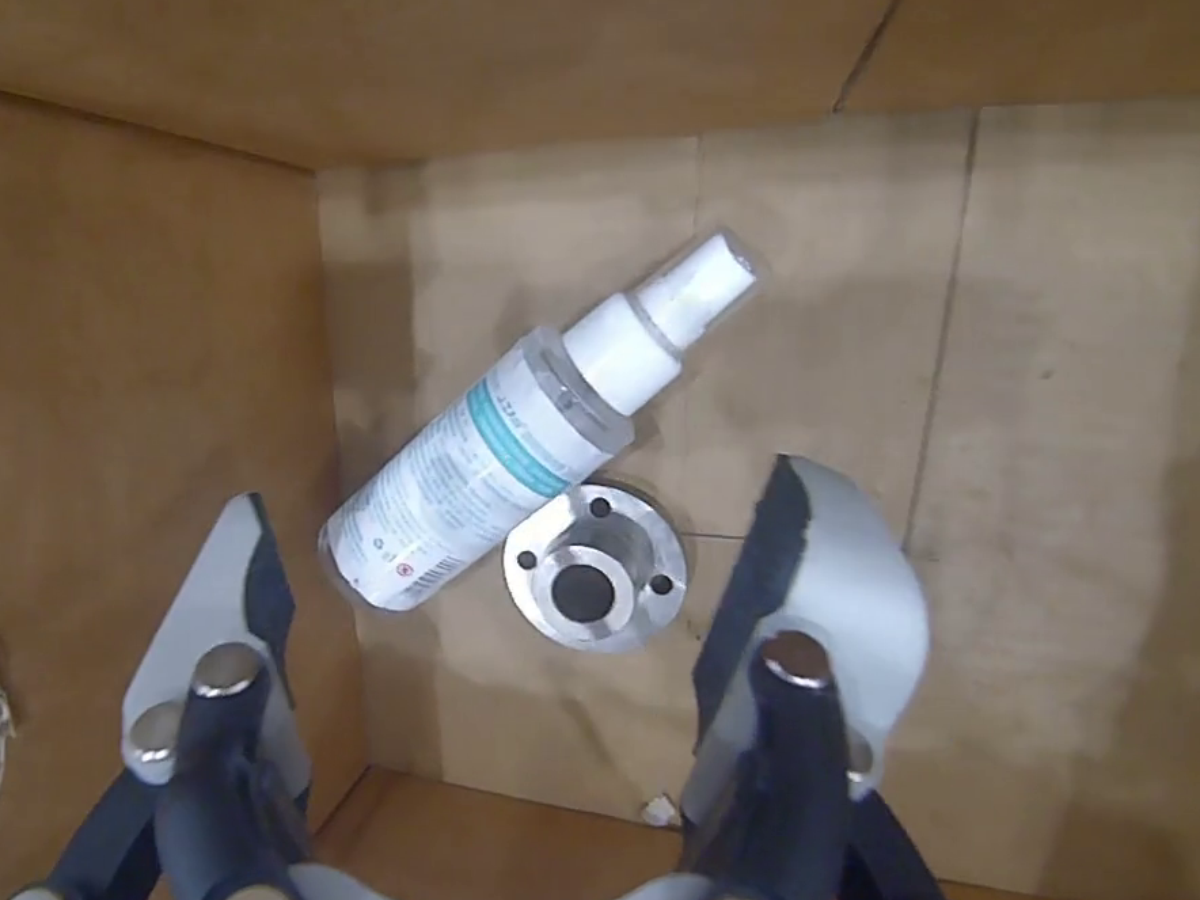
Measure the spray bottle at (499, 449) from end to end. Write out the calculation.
True size ~ 14.2 cm
Edge pixels: (338, 576), (748, 256)
Size in the image = sqrt((748 - 338)**2 + (576 - 256)**2) = 520 px
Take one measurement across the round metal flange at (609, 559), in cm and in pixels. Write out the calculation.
True size ~ 5.0 cm
Edge pixels: (533, 625), (662, 516)
Size in the image = sqrt((662 - 533)**2 + (625 - 516)**2) = 169 px
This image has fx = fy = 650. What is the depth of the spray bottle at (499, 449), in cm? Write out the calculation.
Distance from the camera = focal length * true size / size in the image = 650 * 14.2 / 520 = 17.8 cm
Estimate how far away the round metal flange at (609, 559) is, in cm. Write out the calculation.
Distance from the camera = focal length * true size / size in the image = 650 * 5.0 / 169 = 19.2 cm
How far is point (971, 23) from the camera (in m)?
0.10
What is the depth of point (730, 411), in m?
0.18
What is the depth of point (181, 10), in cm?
9.3
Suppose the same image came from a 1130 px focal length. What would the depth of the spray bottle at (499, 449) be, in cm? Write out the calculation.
Distance from the camera = focal length * true size / size in the image = 1130 * 14.2 / 520 = 30.9 cm
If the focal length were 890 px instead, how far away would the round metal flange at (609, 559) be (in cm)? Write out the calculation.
Distance from the camera = focal length * true size / size in the image = 890 * 5.0 / 169 = 26.3 cm
